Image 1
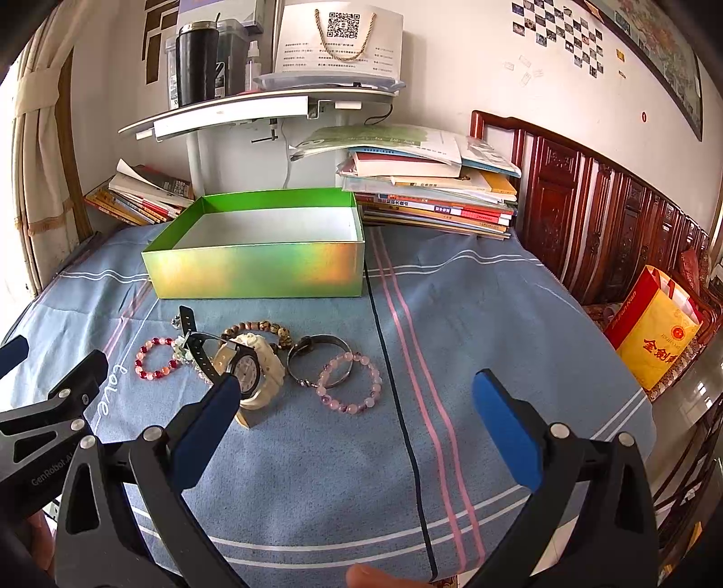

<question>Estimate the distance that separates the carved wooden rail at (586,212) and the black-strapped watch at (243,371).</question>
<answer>Around 1060 millimeters</answer>
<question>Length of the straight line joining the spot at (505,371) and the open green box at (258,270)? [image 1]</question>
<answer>Around 283 millimeters</answer>
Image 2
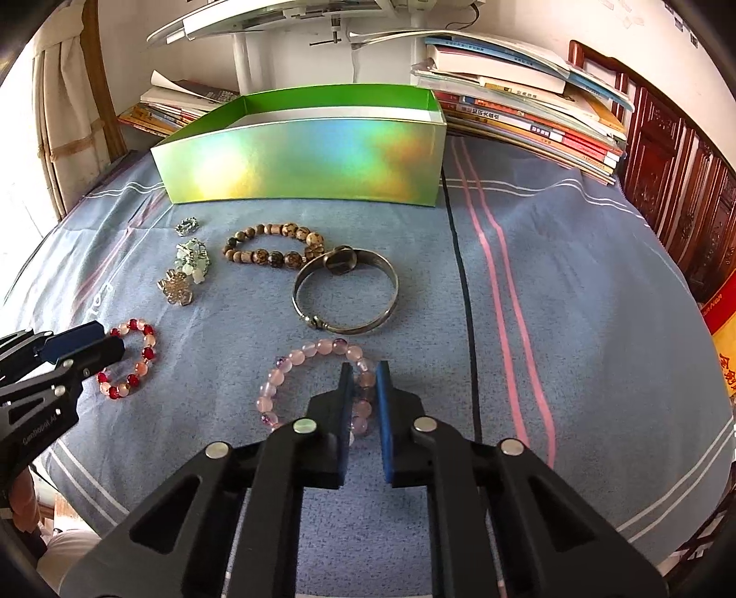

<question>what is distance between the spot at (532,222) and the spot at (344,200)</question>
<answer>Around 159 millimeters</answer>
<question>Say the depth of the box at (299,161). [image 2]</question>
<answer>Around 202 millimeters</answer>
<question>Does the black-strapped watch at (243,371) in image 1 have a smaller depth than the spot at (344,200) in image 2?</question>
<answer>Yes</answer>
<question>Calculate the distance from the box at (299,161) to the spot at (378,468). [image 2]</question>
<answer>Around 213 millimeters</answer>
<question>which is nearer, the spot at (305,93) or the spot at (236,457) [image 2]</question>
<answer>The spot at (236,457)</answer>
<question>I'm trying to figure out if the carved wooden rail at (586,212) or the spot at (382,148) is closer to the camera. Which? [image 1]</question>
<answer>The spot at (382,148)</answer>
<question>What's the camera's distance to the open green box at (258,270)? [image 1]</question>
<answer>Around 295 millimeters</answer>
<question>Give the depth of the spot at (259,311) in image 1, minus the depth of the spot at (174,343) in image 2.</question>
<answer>160 millimeters</answer>
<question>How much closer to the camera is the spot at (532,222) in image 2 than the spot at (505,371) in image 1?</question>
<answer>48 millimeters</answer>
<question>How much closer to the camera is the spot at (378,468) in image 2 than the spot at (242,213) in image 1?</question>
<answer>344 millimeters</answer>
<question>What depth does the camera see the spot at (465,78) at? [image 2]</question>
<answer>Around 261 millimeters</answer>
